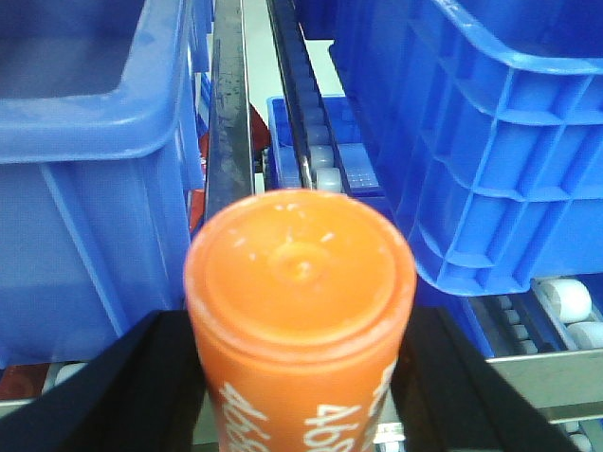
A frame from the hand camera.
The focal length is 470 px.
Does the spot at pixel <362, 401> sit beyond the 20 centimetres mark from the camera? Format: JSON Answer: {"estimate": false}
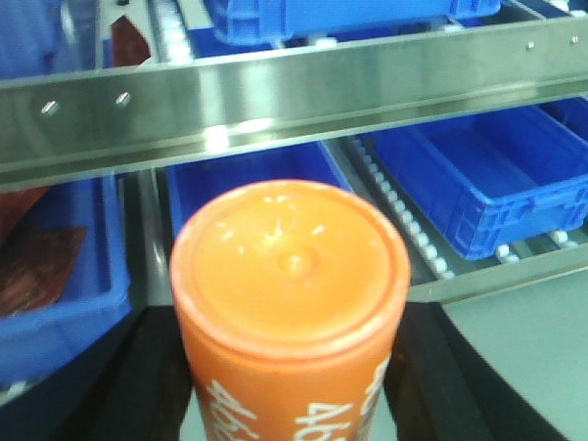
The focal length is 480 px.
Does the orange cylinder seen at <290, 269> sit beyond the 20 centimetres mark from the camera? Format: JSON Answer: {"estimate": false}
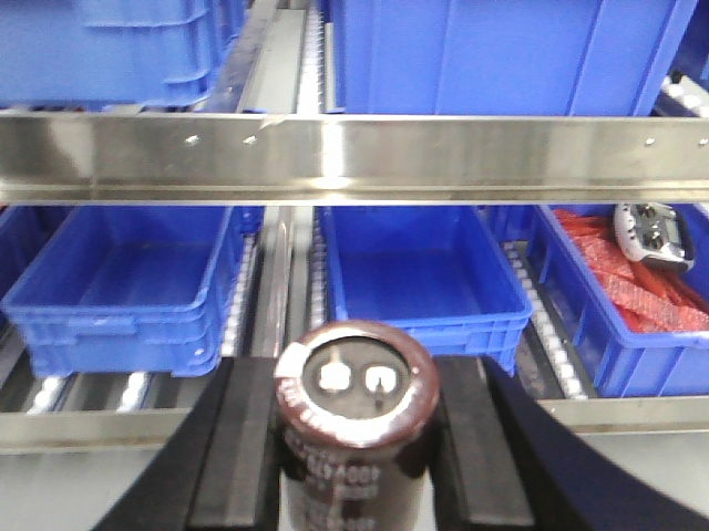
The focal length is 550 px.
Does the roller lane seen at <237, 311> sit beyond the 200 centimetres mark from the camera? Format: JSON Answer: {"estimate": false}
